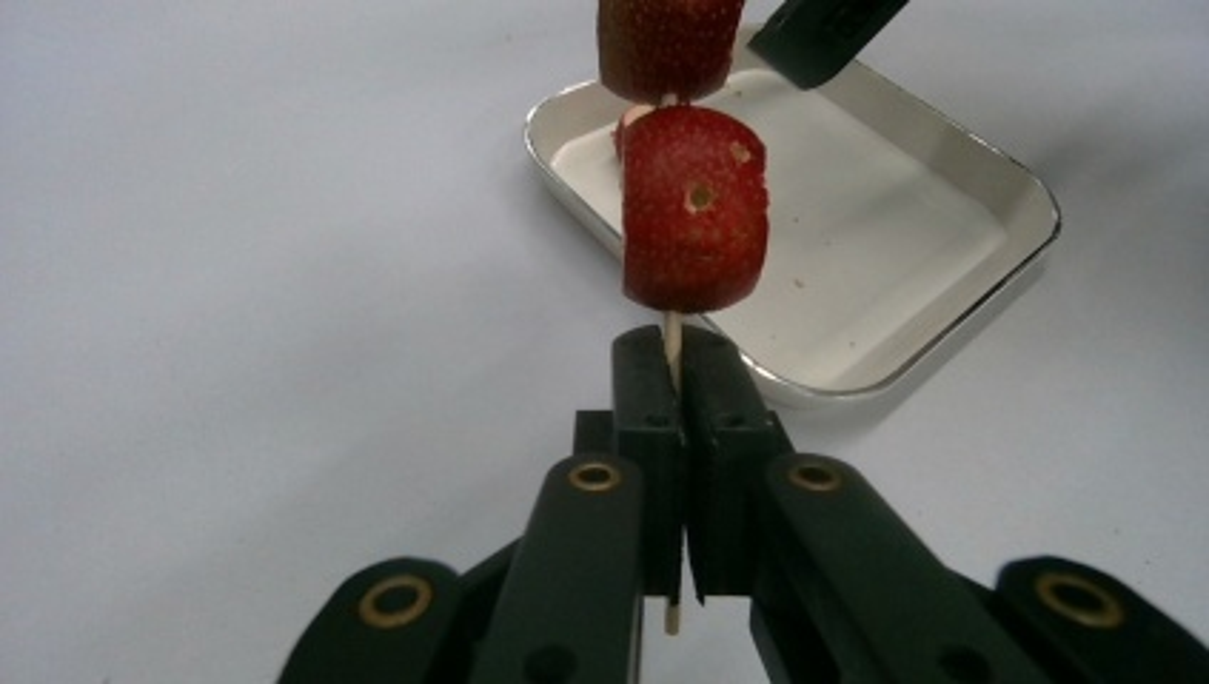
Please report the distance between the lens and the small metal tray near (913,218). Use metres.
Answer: around 0.229 metres
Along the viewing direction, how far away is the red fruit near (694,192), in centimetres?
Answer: around 8.4 centimetres
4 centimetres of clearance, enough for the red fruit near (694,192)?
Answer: yes
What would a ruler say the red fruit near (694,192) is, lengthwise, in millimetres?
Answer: around 29 millimetres
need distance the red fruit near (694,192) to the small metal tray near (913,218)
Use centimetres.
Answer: around 18.0 centimetres
